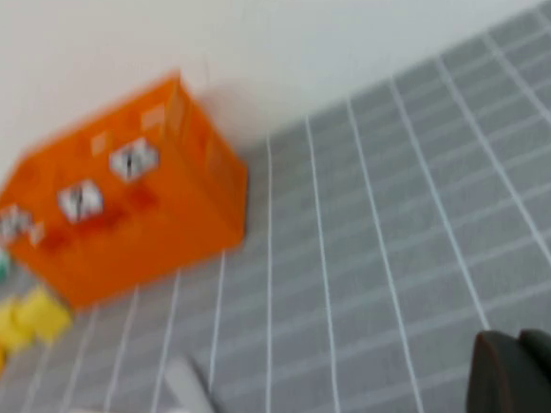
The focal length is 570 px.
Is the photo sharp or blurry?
Blurry
Give the depth of pixel (253, 399) relative to the camera. Report lengths in inches. A rough figure will do.
16 inches.
nearer the camera? the spot at (192, 391) or pixel (7, 352)
It's the spot at (192, 391).
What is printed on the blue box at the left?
The box is orange, not blue, and it has black and white patches on its side.
If I'm looking through this camera, how far away is pixel (36, 193)? Report lengths in inches. A rough figure will do.
Somewhere near 24 inches.
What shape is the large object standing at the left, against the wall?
It is a rectangular box shape with straight edges.
